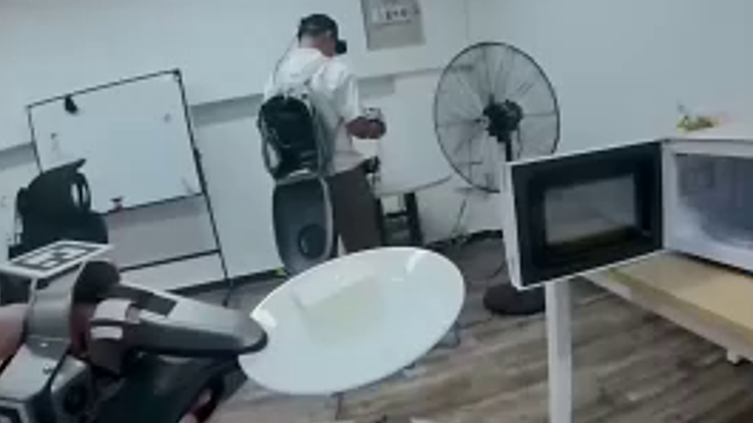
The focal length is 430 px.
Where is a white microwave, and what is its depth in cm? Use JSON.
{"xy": [751, 208], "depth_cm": 76.4}
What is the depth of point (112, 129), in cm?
260.0
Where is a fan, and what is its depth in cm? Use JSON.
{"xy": [498, 103], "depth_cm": 209.1}
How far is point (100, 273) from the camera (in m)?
0.253
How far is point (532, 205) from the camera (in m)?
0.738
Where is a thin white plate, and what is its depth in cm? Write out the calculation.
Pixel: (365, 316)
Edges: (248, 373), (457, 269)
Size in pixels = √((457 - 248)² + (373 - 269)²) = 233 px
Real size ≈ 14.4 cm
Depth = focal length × real size / size in pixels = 430 × 14.4 / 233 = 26.6 cm
